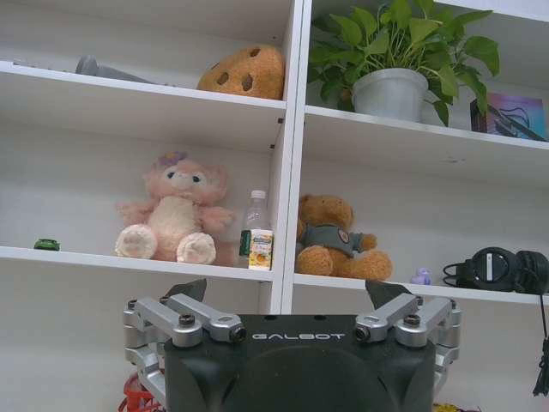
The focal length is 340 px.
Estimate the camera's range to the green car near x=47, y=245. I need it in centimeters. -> 61.6 cm
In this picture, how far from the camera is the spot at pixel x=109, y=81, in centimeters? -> 65.3 cm
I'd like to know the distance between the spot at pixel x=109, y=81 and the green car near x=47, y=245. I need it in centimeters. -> 33.3 cm
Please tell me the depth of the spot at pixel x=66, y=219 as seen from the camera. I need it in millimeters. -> 816 mm
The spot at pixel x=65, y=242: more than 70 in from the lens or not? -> No
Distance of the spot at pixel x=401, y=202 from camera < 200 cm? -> Yes
